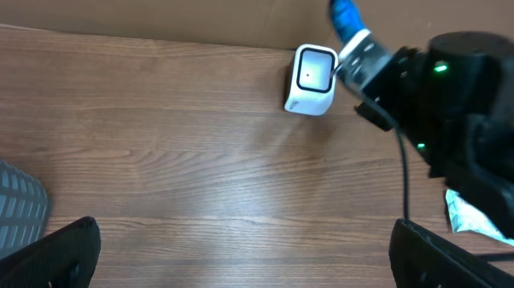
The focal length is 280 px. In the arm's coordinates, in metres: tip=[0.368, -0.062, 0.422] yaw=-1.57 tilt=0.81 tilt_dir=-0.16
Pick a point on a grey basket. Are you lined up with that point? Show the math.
Grey basket: pixel (8, 201)
Going straight down, the gripper lands at: (201, 233)
Offset right in the picture ≈ -0.239 m
Offset up in the picture ≈ 0.033 m
Picture right, in the arm's axes = (cos(yaw), sin(yaw)) = (cos(-1.57), sin(-1.57)) = (0.001, -1.000)
Picture up, in the arm's axes = (-sin(yaw), cos(yaw)) = (1.000, 0.001)
Move = offset right × picture right + offset up × picture up = -0.239 × (0.001, -1.000) + 0.033 × (1.000, 0.001) = (0.033, 0.239) m
Target = tip + move = (0.368, -0.062) + (0.033, 0.239) = (0.401, 0.177) m
Length of the move = √(0.033² + 0.239²) = 0.241 m
Lined up (within 0.02 m)? 0.241 ≥ 0.02, so no
